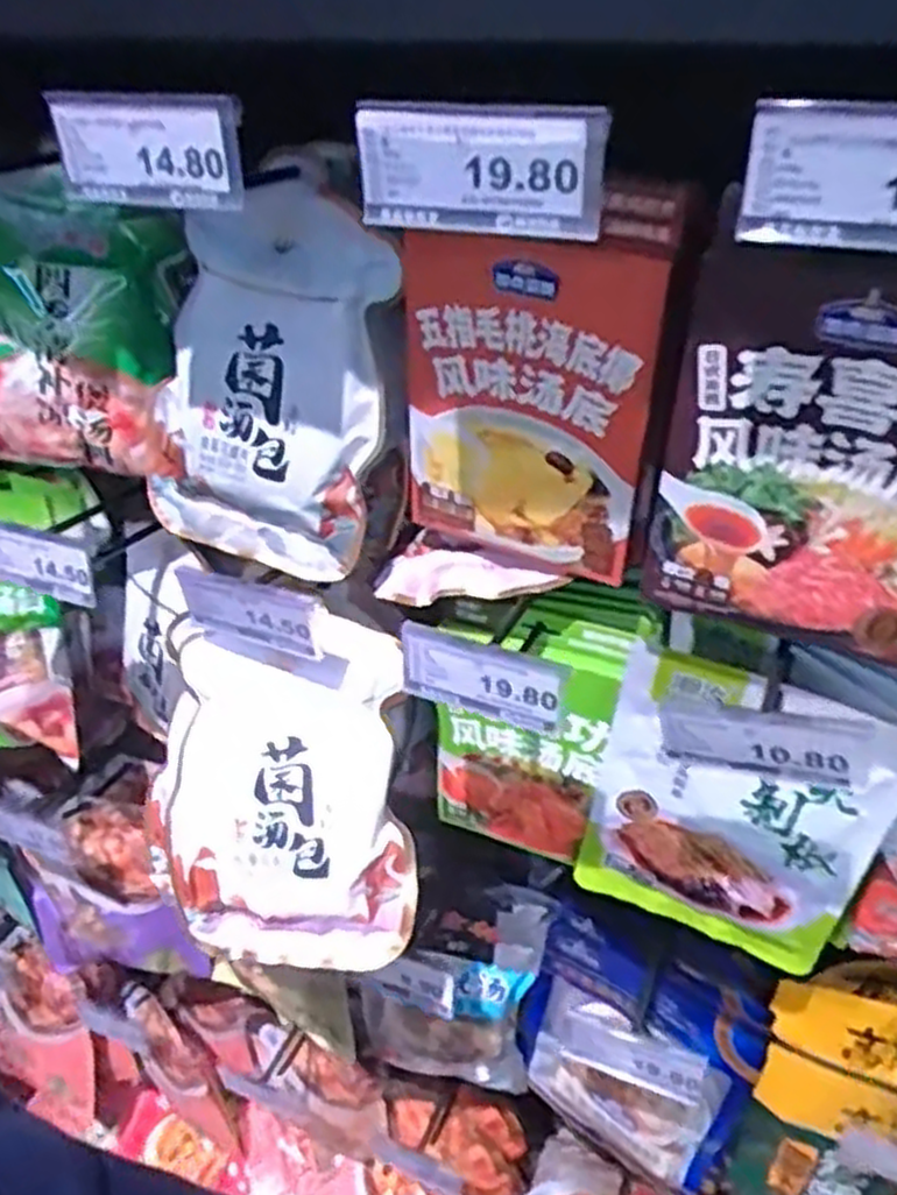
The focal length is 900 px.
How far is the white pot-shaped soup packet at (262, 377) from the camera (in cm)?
54.7
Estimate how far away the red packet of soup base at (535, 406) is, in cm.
48.6
